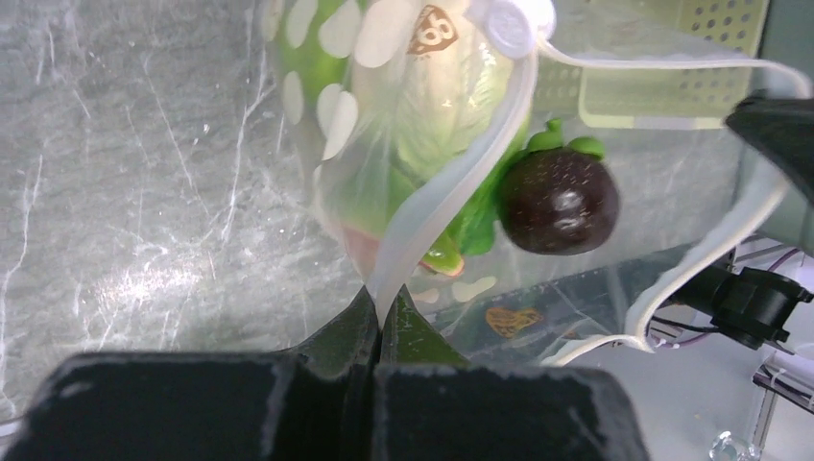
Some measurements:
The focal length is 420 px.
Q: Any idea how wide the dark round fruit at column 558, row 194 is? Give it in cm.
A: 5.9 centimeters
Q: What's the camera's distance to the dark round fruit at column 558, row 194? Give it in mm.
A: 202 millimeters
